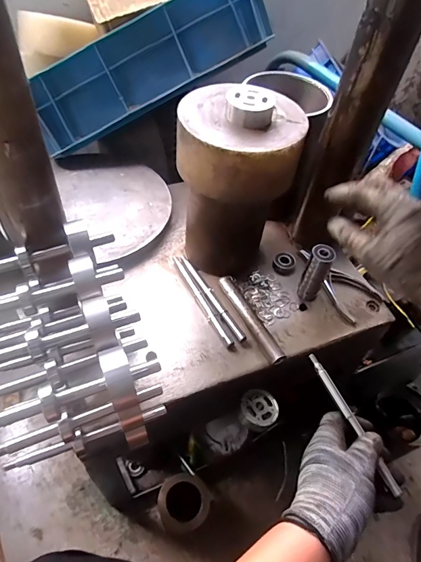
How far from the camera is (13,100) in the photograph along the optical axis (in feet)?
0.98

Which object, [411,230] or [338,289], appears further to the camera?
[338,289]

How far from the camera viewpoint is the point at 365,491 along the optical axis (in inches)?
13.60

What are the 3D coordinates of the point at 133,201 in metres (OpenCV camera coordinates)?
(-0.127, -0.131, 0.630)

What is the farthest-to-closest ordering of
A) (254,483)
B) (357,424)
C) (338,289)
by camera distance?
(254,483)
(338,289)
(357,424)

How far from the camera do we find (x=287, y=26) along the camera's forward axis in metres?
0.99

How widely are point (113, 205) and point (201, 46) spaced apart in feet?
0.97

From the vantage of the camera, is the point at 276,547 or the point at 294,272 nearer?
the point at 276,547

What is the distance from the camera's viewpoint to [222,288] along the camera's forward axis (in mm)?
541

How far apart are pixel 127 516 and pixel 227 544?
0.20 m

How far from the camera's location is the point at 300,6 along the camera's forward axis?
0.94 metres

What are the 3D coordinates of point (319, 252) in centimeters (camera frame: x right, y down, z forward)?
(14.4, -3.8, 51.1)

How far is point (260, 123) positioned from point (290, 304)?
0.816 feet

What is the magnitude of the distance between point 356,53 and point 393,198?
0.17 meters

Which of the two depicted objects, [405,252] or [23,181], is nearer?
[23,181]

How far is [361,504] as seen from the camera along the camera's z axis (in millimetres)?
337

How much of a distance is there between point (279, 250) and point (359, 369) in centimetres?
27.9

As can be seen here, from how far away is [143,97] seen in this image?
643mm

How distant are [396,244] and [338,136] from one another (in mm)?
173

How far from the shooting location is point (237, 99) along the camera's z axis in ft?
1.38

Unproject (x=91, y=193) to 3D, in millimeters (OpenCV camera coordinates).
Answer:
(-196, -144, 633)

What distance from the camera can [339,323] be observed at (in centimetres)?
53.9

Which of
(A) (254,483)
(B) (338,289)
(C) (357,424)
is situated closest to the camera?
(C) (357,424)
